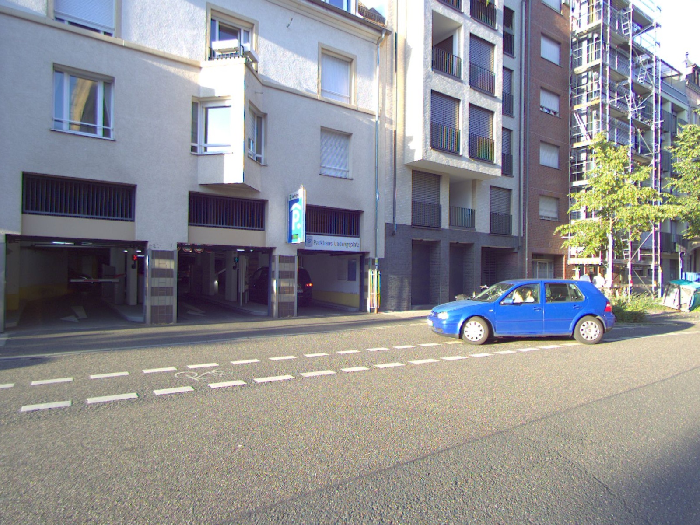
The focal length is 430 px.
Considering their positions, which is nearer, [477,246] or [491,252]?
[477,246]

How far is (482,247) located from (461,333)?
14.1 meters

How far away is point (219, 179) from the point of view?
494 inches

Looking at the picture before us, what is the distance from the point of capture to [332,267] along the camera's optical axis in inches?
745

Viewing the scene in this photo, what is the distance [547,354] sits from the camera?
8.16 metres

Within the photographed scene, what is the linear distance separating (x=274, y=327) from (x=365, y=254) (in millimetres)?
6002

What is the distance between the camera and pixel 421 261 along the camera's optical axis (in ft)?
62.8

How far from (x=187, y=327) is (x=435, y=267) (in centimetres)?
1130

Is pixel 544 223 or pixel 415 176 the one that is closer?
pixel 415 176

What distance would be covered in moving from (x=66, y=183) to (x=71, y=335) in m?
6.14

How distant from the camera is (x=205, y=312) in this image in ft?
47.1

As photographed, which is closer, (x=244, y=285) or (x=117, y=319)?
(x=117, y=319)

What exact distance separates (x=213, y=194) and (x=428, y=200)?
941 cm

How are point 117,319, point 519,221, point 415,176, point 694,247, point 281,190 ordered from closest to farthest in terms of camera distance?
point 117,319, point 281,190, point 415,176, point 519,221, point 694,247

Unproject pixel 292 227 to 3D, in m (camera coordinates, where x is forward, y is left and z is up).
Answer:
(13.92, 1.89, 1.09)

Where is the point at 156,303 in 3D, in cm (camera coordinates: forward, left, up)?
(1197, 548, -113)

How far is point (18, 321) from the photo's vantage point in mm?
10962

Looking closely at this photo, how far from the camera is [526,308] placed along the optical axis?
384 inches

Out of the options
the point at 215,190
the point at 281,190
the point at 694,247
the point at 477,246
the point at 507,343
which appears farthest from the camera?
the point at 694,247

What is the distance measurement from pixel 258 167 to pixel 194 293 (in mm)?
9092

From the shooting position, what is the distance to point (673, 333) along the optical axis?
11118mm

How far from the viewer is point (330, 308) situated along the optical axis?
16.6 metres

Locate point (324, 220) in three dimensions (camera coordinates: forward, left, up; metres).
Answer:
(15.82, 0.93, 1.49)
